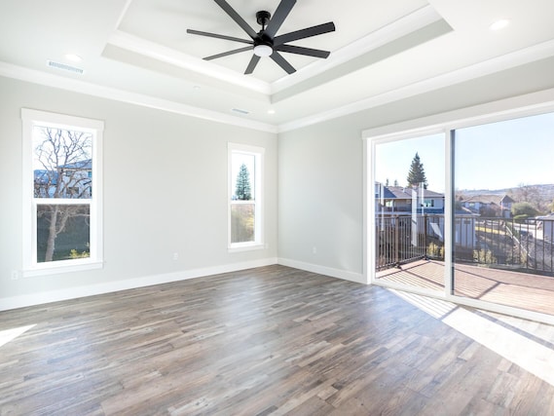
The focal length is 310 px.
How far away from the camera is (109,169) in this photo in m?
4.37

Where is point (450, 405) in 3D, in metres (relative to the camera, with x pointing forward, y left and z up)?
(1.91, -1.09, -1.24)

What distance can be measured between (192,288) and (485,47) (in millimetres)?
4667

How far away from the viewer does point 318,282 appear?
16.2ft

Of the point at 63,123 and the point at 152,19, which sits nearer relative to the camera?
the point at 152,19

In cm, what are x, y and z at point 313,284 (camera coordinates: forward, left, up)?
(476, -56, -120)

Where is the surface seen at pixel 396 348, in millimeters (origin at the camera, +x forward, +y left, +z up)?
(2680, -1054, -1234)

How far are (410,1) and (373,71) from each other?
35.2 inches

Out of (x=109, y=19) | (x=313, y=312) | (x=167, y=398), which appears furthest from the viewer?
(x=313, y=312)

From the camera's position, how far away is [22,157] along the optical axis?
12.3 feet

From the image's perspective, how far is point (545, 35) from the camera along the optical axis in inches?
115

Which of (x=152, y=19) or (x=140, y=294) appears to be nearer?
(x=152, y=19)

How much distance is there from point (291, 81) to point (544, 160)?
10.7 feet

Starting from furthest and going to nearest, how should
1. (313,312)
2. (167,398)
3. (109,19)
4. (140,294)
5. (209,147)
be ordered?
(209,147), (140,294), (313,312), (109,19), (167,398)

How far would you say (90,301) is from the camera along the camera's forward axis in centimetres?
396

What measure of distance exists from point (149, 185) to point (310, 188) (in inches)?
110

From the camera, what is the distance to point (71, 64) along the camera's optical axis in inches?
142

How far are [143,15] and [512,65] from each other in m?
3.96

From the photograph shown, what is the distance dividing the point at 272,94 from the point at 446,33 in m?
2.65

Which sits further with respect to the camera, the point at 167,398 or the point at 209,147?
the point at 209,147

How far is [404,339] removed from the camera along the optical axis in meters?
2.85

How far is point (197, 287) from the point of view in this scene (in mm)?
4600

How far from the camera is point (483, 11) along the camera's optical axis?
2.56 m
